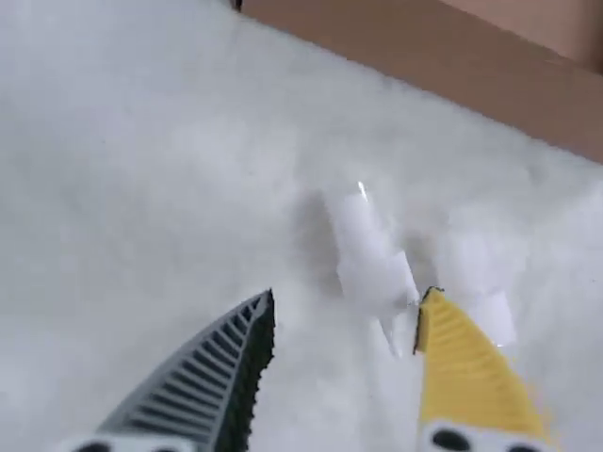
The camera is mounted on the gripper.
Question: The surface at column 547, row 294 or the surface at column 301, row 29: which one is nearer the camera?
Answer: The surface at column 301, row 29.

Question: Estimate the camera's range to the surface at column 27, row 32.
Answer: Around 0.124 meters.

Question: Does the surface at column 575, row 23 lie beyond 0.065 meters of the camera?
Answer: Yes.

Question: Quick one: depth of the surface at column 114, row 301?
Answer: Around 0.134 meters.

